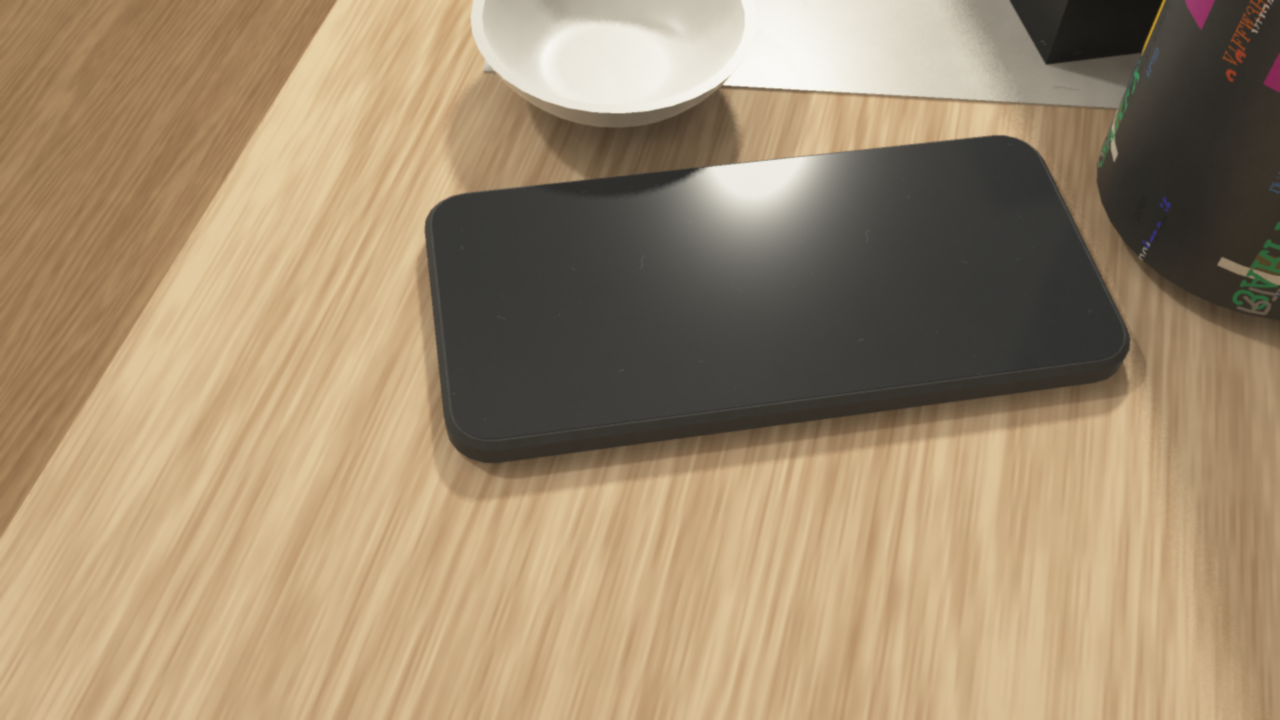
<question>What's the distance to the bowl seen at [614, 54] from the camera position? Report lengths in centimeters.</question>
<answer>36.6 centimeters.</answer>
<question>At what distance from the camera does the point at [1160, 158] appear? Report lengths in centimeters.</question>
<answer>30.4 centimeters.</answer>
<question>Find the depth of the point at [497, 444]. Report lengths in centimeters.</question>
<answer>28.6 centimeters.</answer>
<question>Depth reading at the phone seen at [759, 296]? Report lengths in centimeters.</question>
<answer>31.1 centimeters.</answer>
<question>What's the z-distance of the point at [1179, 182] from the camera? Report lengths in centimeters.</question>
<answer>30.1 centimeters.</answer>
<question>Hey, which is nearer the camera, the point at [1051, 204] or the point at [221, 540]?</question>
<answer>The point at [221, 540].</answer>
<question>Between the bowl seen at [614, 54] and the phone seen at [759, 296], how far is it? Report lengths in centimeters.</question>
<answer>9.5 centimeters.</answer>
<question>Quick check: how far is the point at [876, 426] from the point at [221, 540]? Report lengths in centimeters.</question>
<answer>14.5 centimeters.</answer>
